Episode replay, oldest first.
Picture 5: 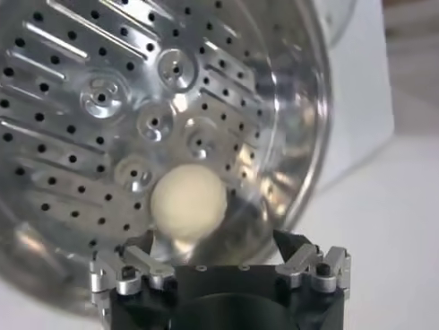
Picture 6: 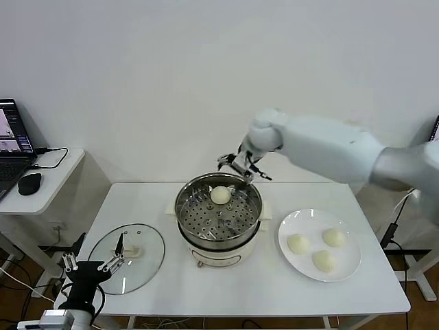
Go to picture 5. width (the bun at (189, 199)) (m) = 0.078
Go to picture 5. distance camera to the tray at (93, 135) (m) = 0.252
